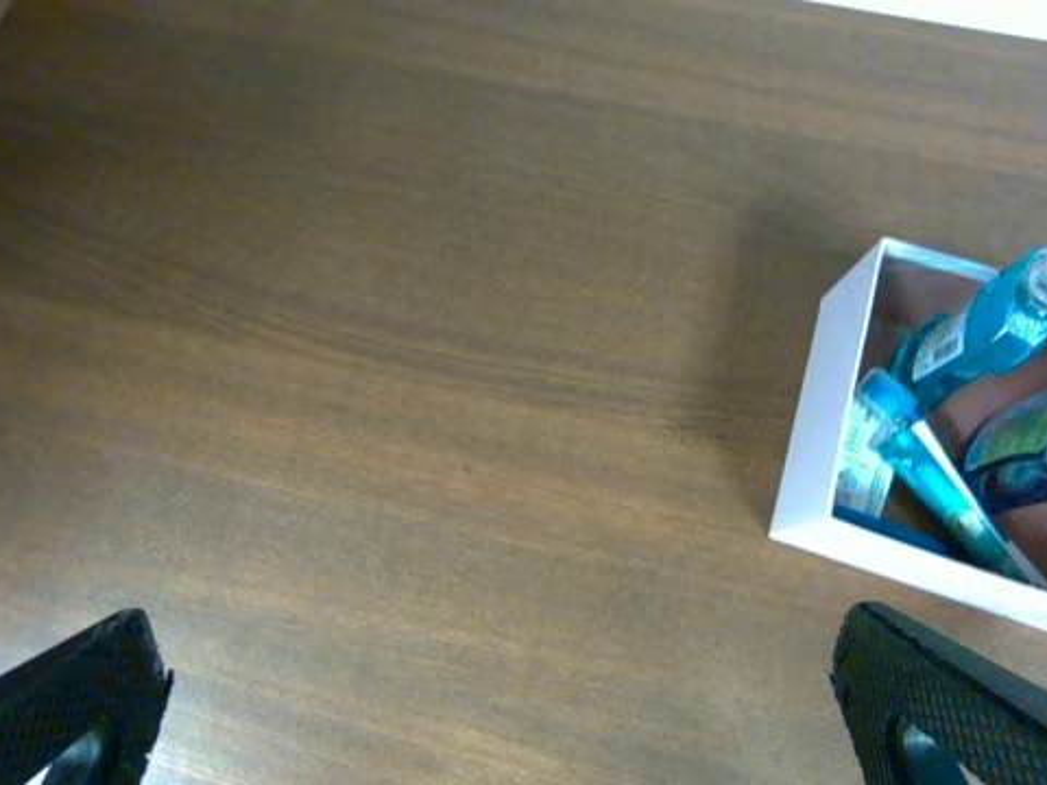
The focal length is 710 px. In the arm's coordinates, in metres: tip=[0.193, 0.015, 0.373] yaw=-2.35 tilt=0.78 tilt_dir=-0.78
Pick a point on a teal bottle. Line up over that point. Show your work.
Teal bottle: pixel (978, 341)
Spot straight below the gripper: (506, 634)
Gap right in the image ~ 0.270 m
Gap up in the image ~ 0.164 m
Image right, in the arm's axes = (cos(yaw), sin(yaw)) = (cos(-2.35), sin(-2.35)) = (-0.703, -0.711)
Image up, in the arm's axes = (-sin(yaw), cos(yaw)) = (0.711, -0.703)
Move = gap right * image right + gap up * image up = 0.270 * (-0.703, -0.711) + 0.164 * (0.711, -0.703) = (-0.073, -0.307) m
New position = tip + move = (0.193, 0.015) + (-0.073, -0.307) = (0.120, -0.292) m
Distance to move = sqrt((-0.073)**2 + (-0.307)**2) = 0.316 m
Lined up already (within 0.02 m)? 0.316 >= 0.02, so no
